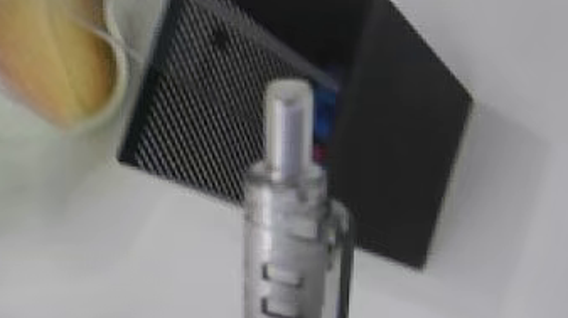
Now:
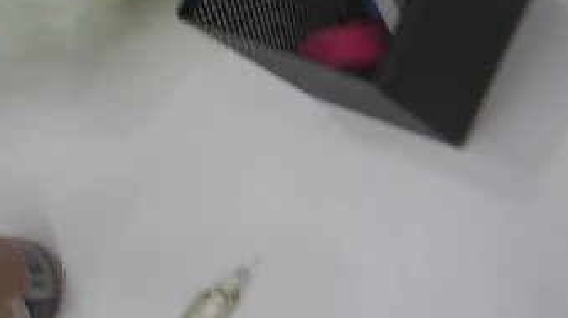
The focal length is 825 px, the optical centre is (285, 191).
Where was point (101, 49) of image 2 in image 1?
[77, 188]
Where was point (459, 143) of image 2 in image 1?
[419, 265]
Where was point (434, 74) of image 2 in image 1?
[369, 208]
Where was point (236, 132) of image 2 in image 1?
[205, 262]
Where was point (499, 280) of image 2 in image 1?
out of view
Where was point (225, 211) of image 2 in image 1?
out of view
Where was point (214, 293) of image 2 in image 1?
out of view
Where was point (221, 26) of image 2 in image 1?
[164, 173]
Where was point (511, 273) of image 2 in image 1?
out of view
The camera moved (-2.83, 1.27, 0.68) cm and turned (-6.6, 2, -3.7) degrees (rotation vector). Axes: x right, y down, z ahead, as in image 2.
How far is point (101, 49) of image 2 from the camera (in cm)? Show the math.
Match in image 1: (77, 188)
Lens distortion: small
Corrected for the turn = (77, 188) rotated by (6.6, -2, 3.7) degrees = (48, 77)
Shift in x = 48 - 101 = -53 px
Pixels from centre = 48 - 285 = -237 px
Depth = (focal length * move right - pixels from centre * move ahead) / shift = (825 * (-2.83) - (-237) * 0.68) / (-53) = (-2334.75 - (-161.16)) / (-53) = -2173.59 / (-53) = 41.0 cm
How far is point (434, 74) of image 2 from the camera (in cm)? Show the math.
Match in image 1: (369, 208)
Lens distortion: small
Corrected for the turn = (369, 208) rotated by (6.6, -2, 3.7) degrees = (342, 117)
Shift in x = 342 - 434 = -92 px
Pixels from centre = 342 - 285 = 57 px
Depth = (focal length * move right - pixels from centre * move ahead) / shift = (825 * (-2.83) - 57 * 0.68) / (-92) = (-2334.75 - 38.76) / (-92) = -2373.51 / (-92) = 25.8 cm
